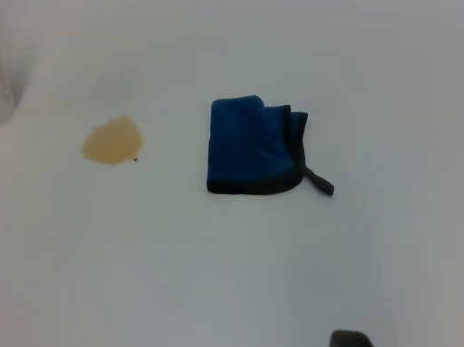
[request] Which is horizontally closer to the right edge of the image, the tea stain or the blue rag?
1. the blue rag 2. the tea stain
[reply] 1
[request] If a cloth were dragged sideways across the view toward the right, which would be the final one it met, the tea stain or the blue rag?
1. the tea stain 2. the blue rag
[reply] 2
